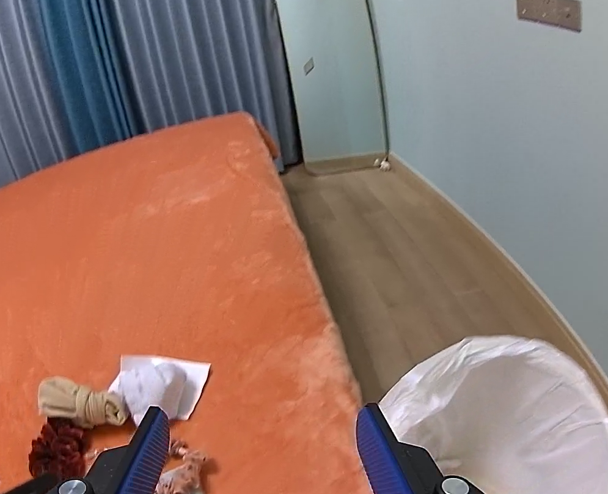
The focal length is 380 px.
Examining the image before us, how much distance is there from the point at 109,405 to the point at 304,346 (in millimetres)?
224

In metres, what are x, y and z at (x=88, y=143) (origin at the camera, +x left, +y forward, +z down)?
(1.134, 1.783, -0.614)

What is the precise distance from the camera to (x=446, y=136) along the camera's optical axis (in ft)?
4.917

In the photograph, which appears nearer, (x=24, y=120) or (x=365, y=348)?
(x=365, y=348)

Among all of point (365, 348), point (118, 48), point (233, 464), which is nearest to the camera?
point (233, 464)

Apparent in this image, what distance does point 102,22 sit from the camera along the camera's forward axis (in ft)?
4.826

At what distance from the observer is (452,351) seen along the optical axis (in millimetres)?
340

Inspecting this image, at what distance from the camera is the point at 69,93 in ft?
5.267

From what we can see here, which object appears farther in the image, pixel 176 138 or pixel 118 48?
pixel 118 48

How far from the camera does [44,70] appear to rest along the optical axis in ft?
4.953

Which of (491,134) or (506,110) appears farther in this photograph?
(491,134)

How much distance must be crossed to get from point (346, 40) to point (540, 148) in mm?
1302

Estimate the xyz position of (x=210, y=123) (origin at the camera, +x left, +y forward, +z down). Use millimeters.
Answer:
(350, 1410, -497)

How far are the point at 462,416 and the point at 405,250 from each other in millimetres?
1070

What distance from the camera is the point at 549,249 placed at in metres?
1.006

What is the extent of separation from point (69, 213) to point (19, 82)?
1396 millimetres

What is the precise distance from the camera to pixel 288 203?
785 mm

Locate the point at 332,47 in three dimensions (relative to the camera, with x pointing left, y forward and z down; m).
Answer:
(-0.180, 1.874, -1.097)

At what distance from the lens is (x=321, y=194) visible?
6.189 feet

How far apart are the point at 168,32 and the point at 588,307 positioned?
2.064 m

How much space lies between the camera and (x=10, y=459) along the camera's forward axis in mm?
288

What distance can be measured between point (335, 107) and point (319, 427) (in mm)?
1960

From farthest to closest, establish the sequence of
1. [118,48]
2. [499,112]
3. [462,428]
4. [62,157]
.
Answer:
[62,157]
[118,48]
[499,112]
[462,428]
